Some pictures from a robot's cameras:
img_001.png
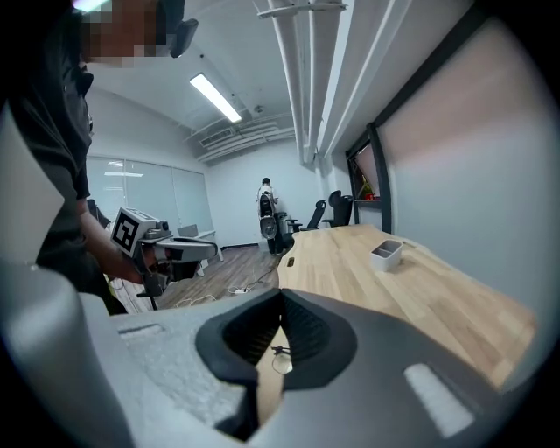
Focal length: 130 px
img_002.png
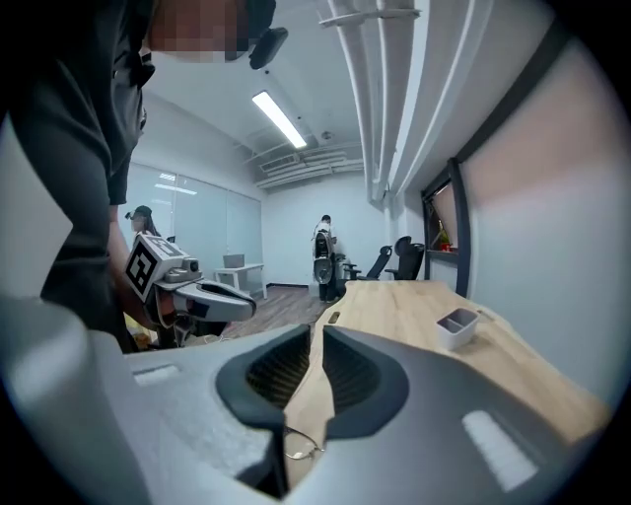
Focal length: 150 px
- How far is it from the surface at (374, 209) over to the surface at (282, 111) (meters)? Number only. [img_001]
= 2.91
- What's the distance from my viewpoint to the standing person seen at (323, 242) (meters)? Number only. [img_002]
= 2.49
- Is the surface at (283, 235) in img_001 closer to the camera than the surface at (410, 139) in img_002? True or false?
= False
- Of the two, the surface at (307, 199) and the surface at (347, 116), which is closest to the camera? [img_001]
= surface at (347, 116)
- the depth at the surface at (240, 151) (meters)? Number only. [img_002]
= 2.91
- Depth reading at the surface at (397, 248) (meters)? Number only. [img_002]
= 1.26
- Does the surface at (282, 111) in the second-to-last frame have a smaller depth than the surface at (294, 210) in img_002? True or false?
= True
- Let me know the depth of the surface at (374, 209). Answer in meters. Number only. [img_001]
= 1.60
